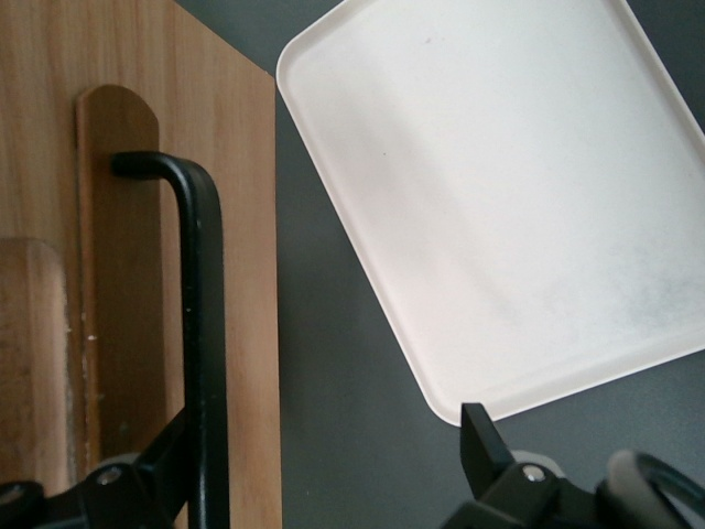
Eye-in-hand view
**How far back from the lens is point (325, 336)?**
Roughly 414 millimeters.

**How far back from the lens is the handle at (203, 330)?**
Roughly 120 millimeters.

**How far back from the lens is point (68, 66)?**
Roughly 133 millimeters.

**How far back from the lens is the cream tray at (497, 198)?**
Roughly 354 millimeters.

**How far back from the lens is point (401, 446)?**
Roughly 395 millimeters.

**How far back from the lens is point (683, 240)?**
Roughly 313 millimeters.

